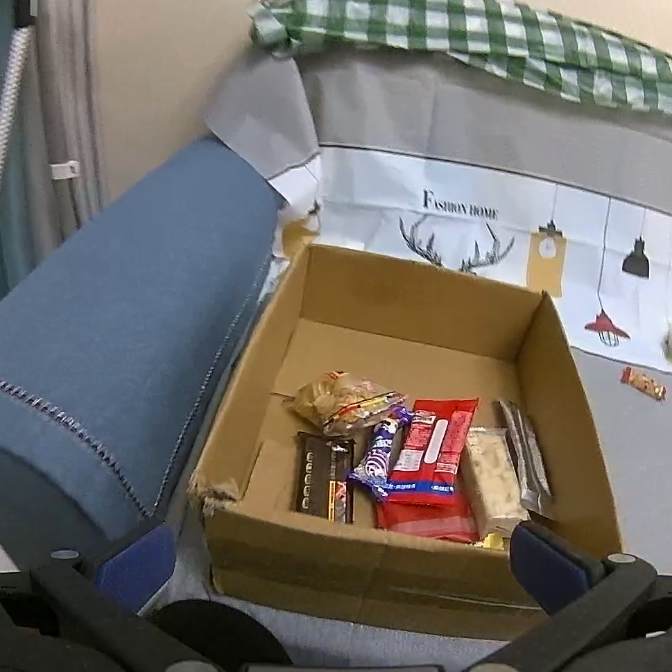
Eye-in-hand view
Input: Which side of the dark chocolate bar near (326, 485) is the inner side, facing the white nougat bar near (493, 478), in the image, left or right?
Output: right
Input: Drawing a vertical line through the silver sachet near (528, 458), how many of the blue armrest near (105, 354) and the silver sachet near (528, 458) lie strictly to its right in the picture: none or one?
Output: none
Input: In a left-to-right scan of the image, is the blue armrest near (105, 354) met after or before the midpoint?
Output: before
Input: To slide the white nougat bar near (493, 478) away from the centre of the photo, which side of it should I push, left or right?
Output: left
Input: To crop this photo so the small red bar near (643, 383) stays in but the red packet near (431, 458) is cut off, which side should I trim from, right or left?
Output: left
Input: If a card slides sideways across the lens and the purple wrapper near (378, 458) is still visible after the silver sachet near (528, 458) is hidden, which side did the card come from, right or left?
Output: right
